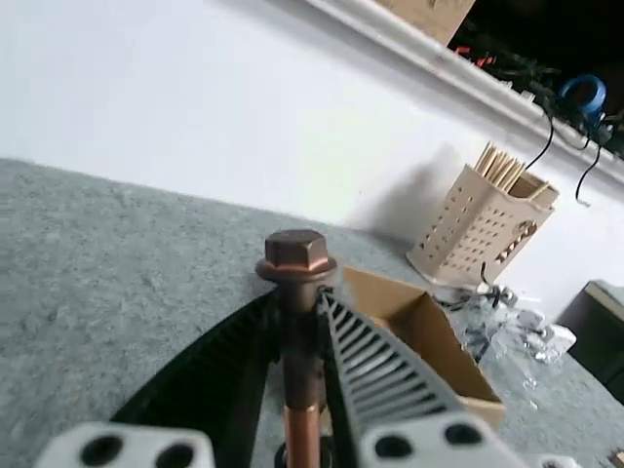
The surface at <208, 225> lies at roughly 45.9 cm from the camera.
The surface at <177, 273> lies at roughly 36.9 cm from the camera.
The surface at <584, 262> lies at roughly 104.5 cm from the camera.
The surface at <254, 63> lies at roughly 44.9 cm from the camera.
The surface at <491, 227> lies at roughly 61.0 cm from the camera.
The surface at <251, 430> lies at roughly 9.1 cm from the camera.
